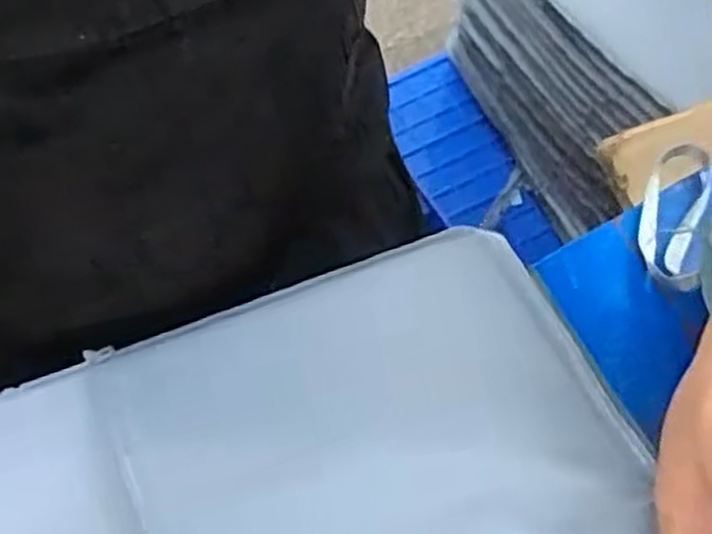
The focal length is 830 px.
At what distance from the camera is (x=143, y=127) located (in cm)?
32.7

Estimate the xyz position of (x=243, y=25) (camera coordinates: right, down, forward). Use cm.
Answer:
(-4.1, -8.8, 31.4)

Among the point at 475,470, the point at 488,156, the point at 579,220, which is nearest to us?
the point at 475,470

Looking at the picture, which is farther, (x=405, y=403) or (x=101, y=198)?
(x=405, y=403)

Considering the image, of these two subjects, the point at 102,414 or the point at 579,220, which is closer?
the point at 102,414

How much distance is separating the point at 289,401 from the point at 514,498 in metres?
0.110

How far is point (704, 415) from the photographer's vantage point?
11.20 inches

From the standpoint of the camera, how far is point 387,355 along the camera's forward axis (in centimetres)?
39.3

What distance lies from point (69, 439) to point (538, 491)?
0.205 m

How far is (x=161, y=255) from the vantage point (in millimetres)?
382

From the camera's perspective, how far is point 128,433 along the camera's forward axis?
357 millimetres

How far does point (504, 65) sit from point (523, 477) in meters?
0.535

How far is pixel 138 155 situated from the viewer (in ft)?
1.097

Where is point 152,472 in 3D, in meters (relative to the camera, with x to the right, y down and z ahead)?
(-0.087, 0.088, 0.348)

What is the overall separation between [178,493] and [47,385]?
8.3cm

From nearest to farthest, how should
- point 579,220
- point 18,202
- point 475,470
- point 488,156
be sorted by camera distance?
point 18,202 → point 475,470 → point 579,220 → point 488,156

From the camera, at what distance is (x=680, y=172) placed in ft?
1.557

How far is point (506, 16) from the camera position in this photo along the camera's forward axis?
2.517 feet

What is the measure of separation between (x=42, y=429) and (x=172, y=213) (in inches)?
4.38

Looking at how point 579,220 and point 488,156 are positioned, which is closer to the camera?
point 579,220

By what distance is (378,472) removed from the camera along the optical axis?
0.361 meters

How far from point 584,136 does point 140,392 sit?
0.495m

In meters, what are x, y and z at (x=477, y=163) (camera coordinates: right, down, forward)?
(0.131, -0.108, 0.898)
